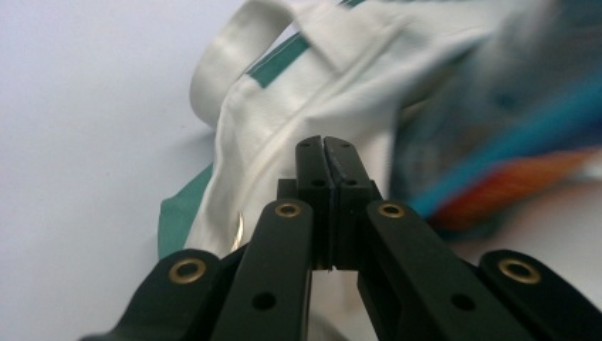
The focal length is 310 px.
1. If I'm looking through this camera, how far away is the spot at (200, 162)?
182 mm.
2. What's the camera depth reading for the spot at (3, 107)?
175 mm.
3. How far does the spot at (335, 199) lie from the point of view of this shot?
87 mm.
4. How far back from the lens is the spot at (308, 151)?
104 mm.
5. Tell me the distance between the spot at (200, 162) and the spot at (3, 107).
116 mm.
